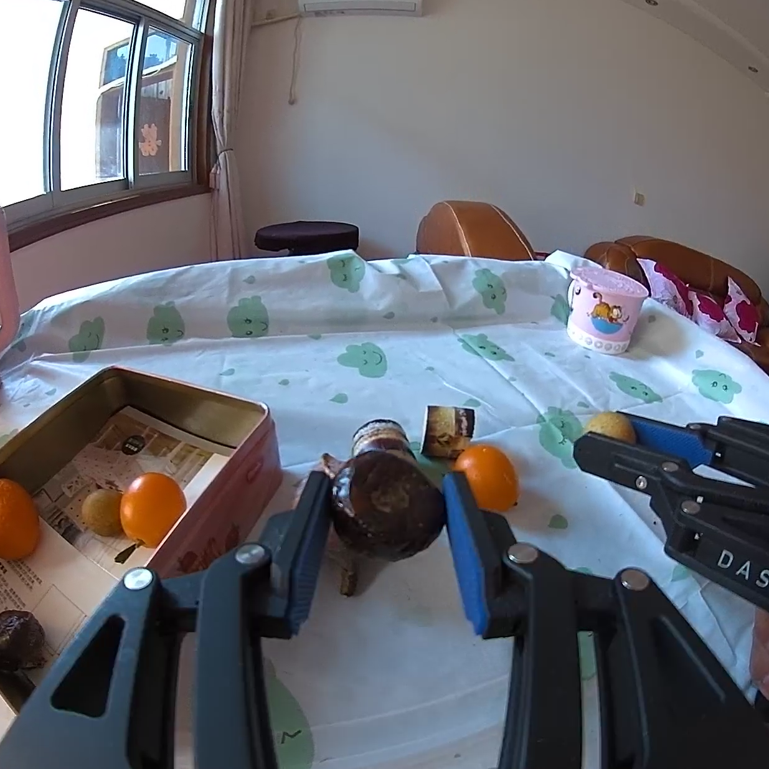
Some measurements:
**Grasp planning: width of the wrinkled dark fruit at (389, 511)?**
3.4 cm

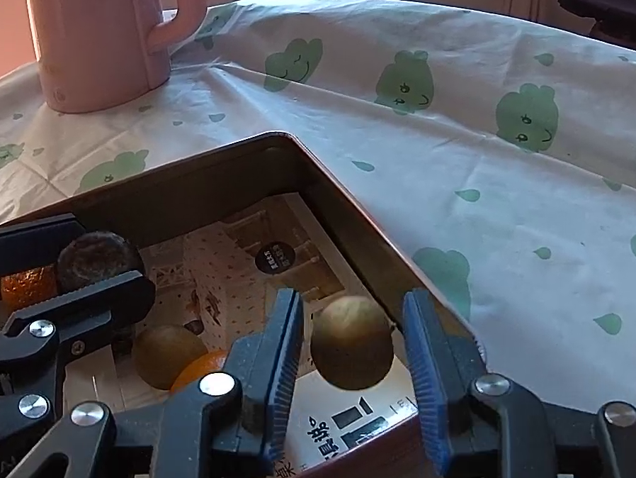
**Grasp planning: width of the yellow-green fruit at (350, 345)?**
2.1 cm

